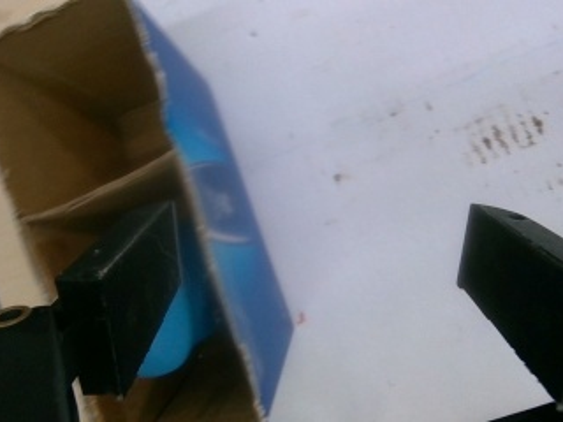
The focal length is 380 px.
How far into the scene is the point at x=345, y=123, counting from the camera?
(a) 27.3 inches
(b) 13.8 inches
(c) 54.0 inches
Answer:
(b)
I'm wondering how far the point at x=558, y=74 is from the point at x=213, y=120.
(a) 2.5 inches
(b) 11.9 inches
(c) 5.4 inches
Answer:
(b)
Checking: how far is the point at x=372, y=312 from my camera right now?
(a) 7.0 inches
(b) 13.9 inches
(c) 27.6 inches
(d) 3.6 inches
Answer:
(b)
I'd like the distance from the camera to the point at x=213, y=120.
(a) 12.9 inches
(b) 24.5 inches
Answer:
(a)
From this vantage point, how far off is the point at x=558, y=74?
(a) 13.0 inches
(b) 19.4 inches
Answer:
(a)
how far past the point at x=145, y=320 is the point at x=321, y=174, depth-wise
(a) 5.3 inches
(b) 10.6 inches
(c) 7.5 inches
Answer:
(b)
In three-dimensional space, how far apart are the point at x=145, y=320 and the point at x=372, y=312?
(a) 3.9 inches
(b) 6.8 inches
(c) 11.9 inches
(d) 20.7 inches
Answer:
(c)
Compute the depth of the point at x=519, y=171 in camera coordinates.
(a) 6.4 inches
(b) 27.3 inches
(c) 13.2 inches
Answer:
(c)
